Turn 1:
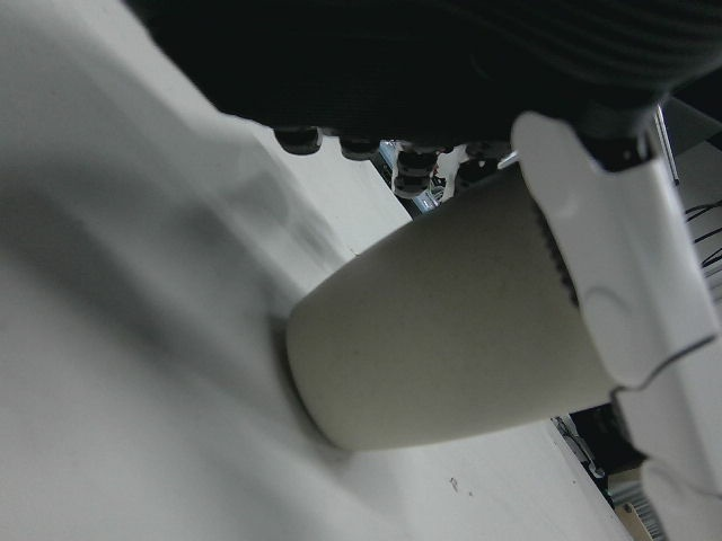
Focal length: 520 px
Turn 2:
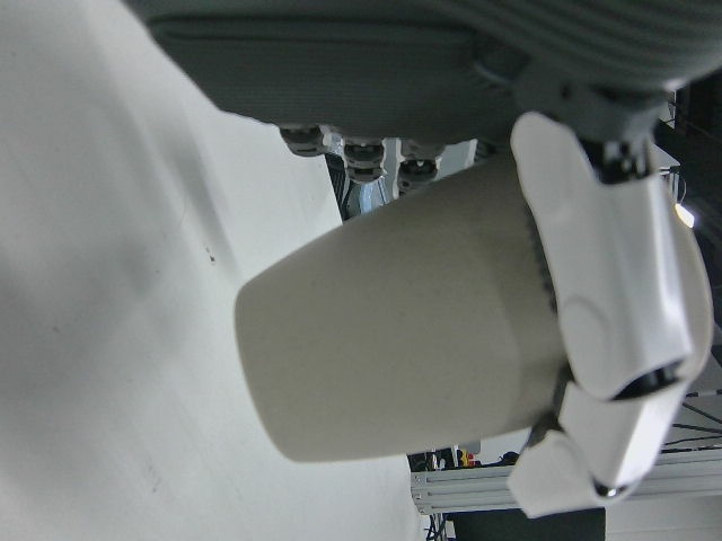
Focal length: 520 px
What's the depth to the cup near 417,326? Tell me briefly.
Looks like 11.1 cm.
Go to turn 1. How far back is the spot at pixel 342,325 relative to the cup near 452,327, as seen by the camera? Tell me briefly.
Just about 2.3 cm.
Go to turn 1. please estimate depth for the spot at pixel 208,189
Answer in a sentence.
It's roughly 18.5 cm from the lens.
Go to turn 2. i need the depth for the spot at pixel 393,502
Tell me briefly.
About 65.6 cm from the camera.
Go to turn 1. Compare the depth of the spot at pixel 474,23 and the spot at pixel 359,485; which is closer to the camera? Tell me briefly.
The spot at pixel 474,23, by the look of it.
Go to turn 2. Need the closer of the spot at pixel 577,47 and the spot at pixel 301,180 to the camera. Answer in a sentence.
That's the spot at pixel 577,47.
